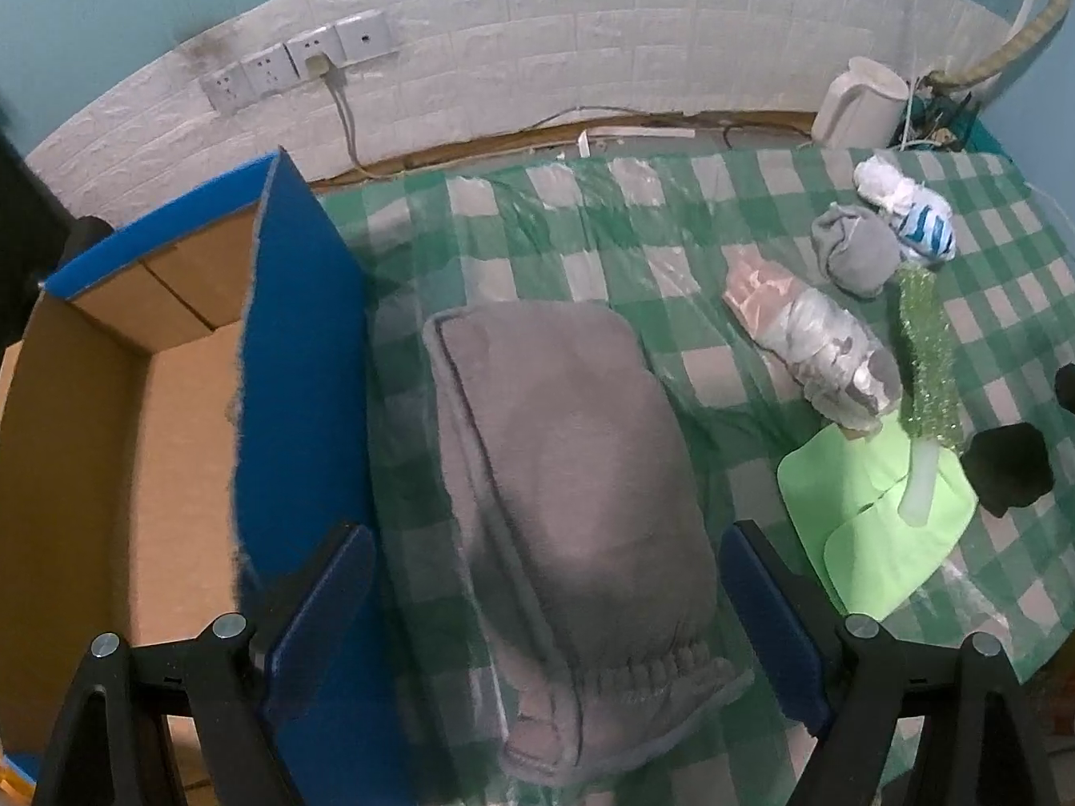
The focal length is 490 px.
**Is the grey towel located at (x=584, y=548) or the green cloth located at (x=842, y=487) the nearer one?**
the grey towel

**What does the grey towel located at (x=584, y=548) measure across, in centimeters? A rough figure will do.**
9 cm

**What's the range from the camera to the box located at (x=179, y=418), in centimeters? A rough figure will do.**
27 cm

